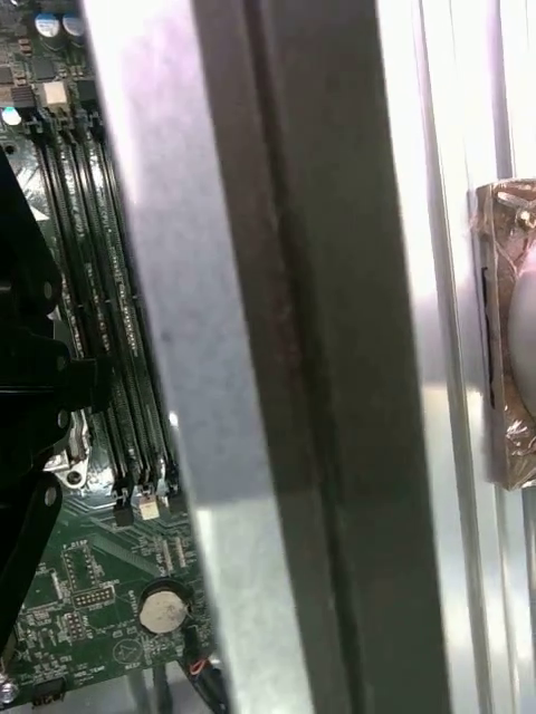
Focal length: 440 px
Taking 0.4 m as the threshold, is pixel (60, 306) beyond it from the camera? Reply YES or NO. NO
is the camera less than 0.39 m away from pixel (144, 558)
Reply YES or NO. YES
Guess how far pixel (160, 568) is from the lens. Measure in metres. 0.192 m, roughly.
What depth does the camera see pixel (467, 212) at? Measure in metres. 0.215 m.
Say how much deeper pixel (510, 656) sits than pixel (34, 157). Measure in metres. By about 0.091 m.
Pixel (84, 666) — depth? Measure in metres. About 0.193 m.
